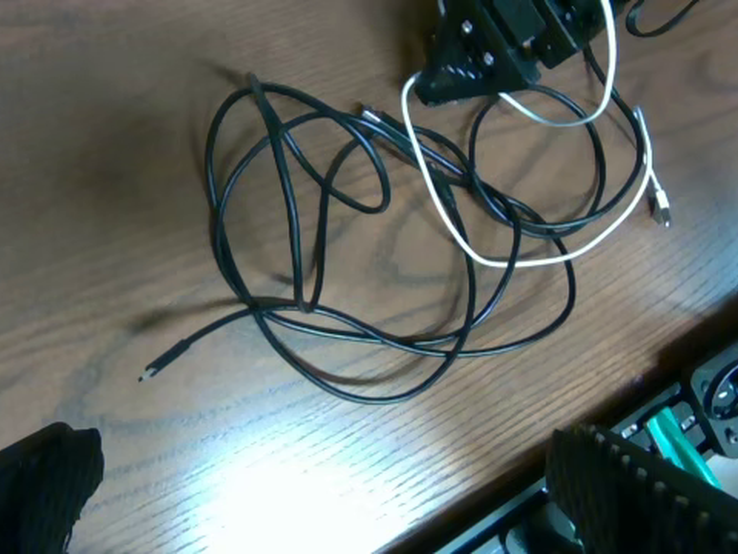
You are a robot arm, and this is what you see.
The picture puts pixel 561,242 at a depth of 0.379 meters.
Of pixel 331,62 and pixel 172,371, the one in front from the camera's view is pixel 172,371.
As far as I can tell, pixel 383,231 is 0.339 meters from the camera.
Measured point to point, pixel 574,160 and pixel 383,231 are 0.167 meters apart.
Pixel 574,160 sits 0.393 meters from the camera.
Measured from the camera, pixel 22,103 is 0.278 meters away.
